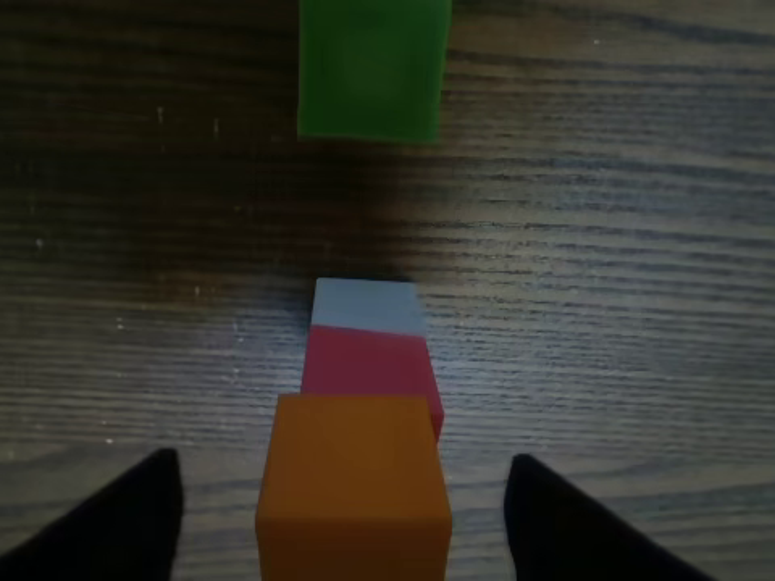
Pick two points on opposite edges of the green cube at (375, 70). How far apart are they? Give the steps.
True size ~ 2.5 cm
Edge pixels: (301, 69), (443, 71)
Size in pixels = sqrt((443 - 301)**2 + (71 - 69)**2) = 142 px
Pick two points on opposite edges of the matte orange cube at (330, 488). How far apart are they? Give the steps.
True size ~ 2.6 cm
Edge pixels: (262, 488), (444, 488)
Size in pixels = 444 - 262 = 182 px
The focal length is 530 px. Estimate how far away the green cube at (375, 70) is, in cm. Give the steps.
Depth = focal length * true size / size in pixels = 530 * 2.5 / 142 = 9.3 cm
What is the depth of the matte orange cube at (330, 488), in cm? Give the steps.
Depth = focal length * true size / size in pixels = 530 * 2.6 / 182 = 7.6 cm
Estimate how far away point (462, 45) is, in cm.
11.4
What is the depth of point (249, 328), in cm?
14.4
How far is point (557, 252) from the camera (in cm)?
13.4
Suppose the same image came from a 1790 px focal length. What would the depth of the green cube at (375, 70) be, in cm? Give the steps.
Depth = focal length * true size / size in pixels = 1790 * 2.5 / 142 = 31.5 cm
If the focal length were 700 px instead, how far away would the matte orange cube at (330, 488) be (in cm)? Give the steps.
Depth = focal length * true size / size in pixels = 700 * 2.6 / 182 = 10.0 cm
